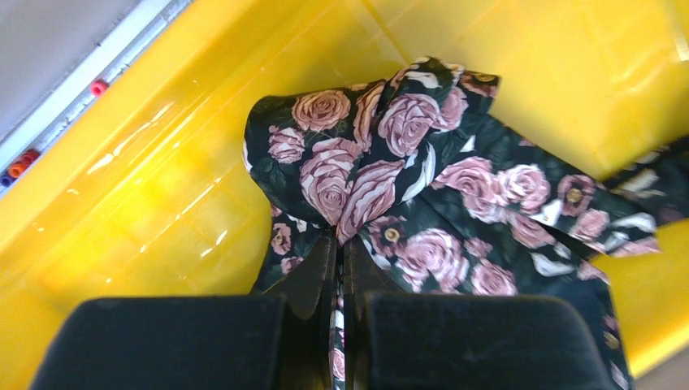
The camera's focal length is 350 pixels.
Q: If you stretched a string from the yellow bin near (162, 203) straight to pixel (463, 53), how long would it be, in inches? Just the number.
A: 7
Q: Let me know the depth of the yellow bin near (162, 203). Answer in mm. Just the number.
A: 177
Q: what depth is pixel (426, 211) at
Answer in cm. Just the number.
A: 17
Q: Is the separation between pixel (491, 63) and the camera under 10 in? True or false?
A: true
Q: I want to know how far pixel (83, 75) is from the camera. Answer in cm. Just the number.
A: 20
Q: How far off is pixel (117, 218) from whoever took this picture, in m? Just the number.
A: 0.18
